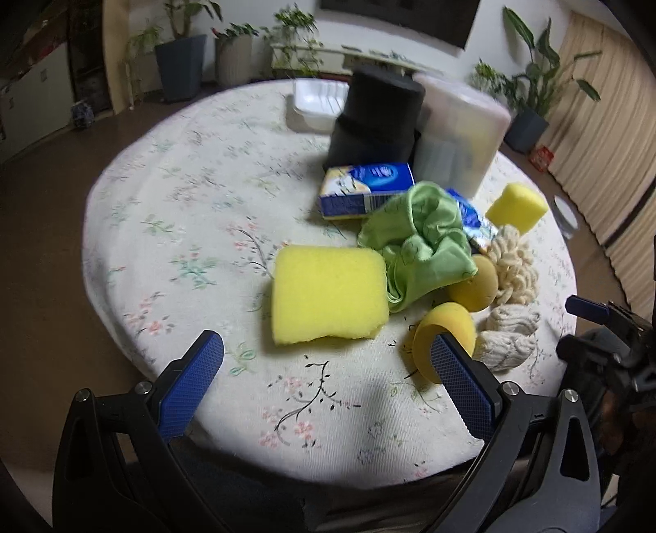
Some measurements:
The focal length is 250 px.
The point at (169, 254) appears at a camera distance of 6.9 in.
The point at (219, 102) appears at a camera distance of 14.3 in.
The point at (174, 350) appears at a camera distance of 5.4 in.
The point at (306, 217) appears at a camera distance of 8.7 in.
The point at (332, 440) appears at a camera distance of 4.8 in.
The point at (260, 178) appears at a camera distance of 9.6 in.
